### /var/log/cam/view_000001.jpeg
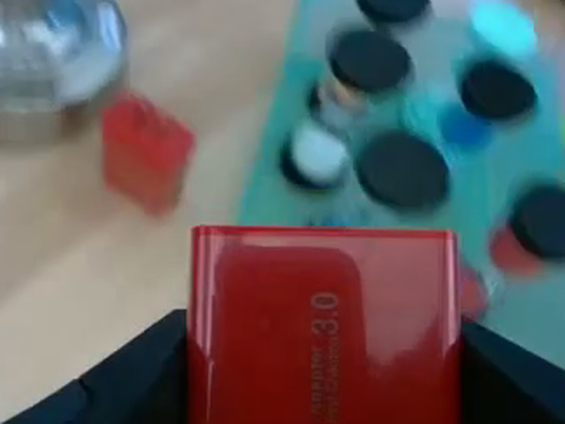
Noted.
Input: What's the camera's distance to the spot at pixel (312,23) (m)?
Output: 0.38 meters.
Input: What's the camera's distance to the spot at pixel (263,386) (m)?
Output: 0.09 meters.
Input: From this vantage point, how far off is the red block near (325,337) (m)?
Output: 0.09 meters.
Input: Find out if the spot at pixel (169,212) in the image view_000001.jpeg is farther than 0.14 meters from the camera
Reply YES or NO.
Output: YES.
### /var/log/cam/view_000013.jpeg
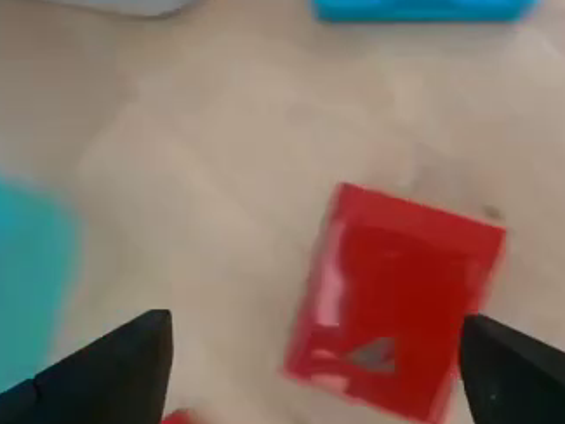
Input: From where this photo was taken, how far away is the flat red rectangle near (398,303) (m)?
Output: 0.15 meters.
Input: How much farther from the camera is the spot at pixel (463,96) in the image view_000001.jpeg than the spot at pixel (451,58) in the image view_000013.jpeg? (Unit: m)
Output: 0.14 meters.
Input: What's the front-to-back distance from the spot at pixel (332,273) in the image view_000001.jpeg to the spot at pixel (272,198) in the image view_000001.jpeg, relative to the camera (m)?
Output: 0.27 meters.
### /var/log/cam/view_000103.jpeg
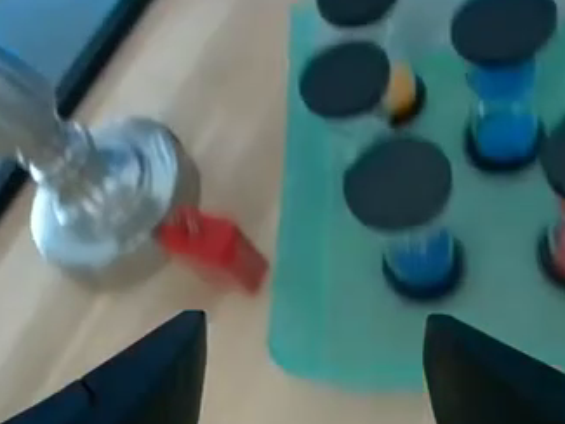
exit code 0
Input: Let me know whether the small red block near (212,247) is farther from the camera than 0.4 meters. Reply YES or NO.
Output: NO.
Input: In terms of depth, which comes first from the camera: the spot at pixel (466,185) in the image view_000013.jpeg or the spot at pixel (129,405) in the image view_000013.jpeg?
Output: The spot at pixel (129,405) in the image view_000013.jpeg.
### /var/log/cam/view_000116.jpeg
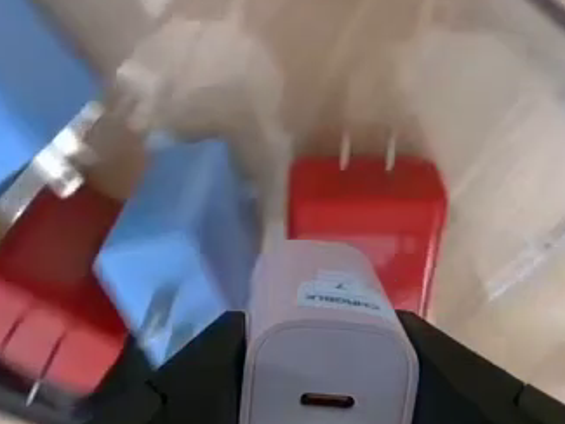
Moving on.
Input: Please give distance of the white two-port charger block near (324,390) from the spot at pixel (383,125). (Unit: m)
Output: 0.11 meters.
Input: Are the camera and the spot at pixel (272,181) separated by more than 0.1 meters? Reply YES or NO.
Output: YES.
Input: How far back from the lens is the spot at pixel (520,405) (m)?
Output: 0.07 meters.
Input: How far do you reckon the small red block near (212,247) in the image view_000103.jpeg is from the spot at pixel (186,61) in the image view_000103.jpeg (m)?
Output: 0.23 meters.
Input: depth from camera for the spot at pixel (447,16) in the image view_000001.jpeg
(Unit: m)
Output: 0.51 meters.
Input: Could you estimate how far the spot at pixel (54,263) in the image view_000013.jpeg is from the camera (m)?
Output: 0.19 meters.
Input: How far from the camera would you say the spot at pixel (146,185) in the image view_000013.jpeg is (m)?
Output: 0.19 meters.
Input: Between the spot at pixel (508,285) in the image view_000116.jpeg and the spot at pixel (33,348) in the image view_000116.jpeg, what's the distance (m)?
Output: 0.16 meters.
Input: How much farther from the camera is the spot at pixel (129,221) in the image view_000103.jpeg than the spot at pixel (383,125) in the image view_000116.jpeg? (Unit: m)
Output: 0.20 meters.
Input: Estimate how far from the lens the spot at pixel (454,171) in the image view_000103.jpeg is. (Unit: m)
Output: 0.35 meters.
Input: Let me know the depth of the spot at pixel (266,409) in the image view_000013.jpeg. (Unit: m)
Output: 0.18 meters.
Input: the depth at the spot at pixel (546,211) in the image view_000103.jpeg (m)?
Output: 0.32 meters.
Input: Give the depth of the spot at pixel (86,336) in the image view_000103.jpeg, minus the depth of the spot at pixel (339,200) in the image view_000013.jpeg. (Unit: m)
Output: 0.23 meters.
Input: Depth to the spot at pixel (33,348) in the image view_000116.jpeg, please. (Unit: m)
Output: 0.16 meters.
